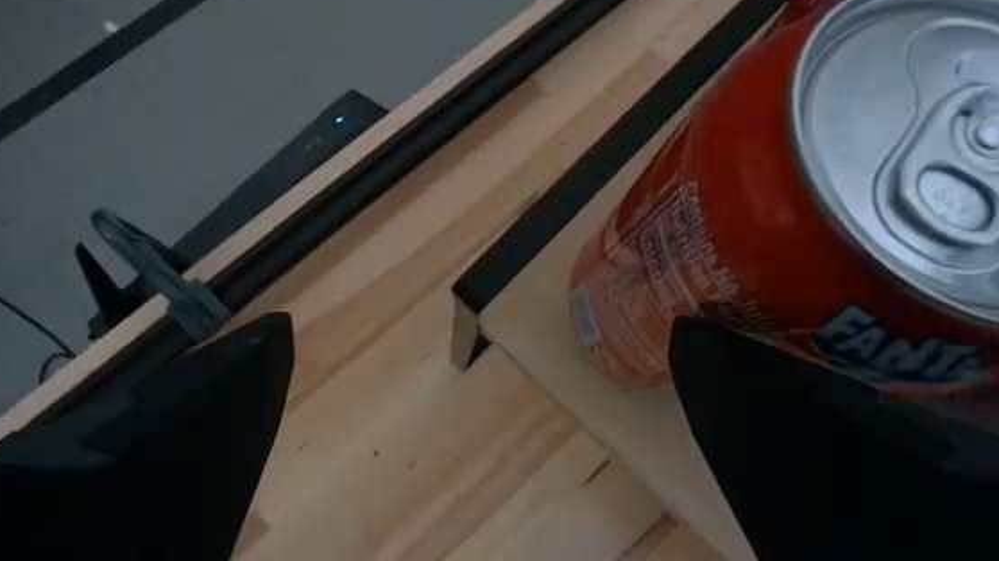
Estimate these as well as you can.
> For alignment with the can at (802, 226), how should the TCP move across and up or down in its own frame?
4.2cm right, 3.0cm up.
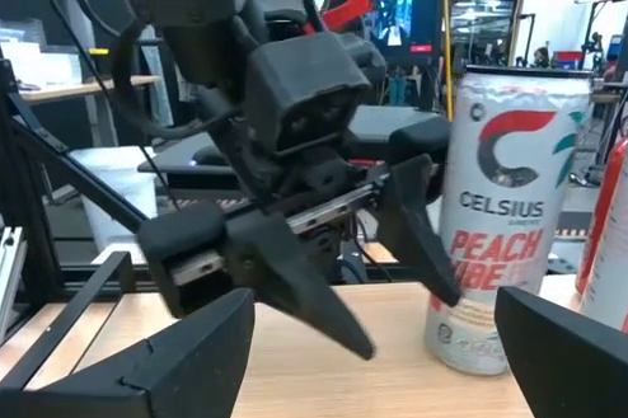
> For alignment with the white can at (520, 112), how should the TCP move across and up or down in its own frame?
6.1cm right, 4.2cm up.
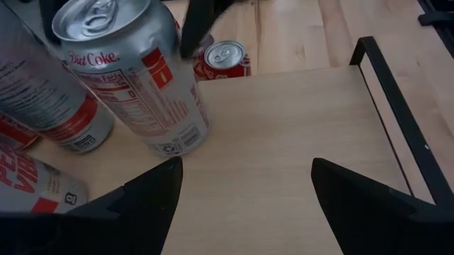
> For alignment with the silver can at (38, 190), how should the TCP move across and up or down in its own frame?
13.4cm left, 3.2cm down.
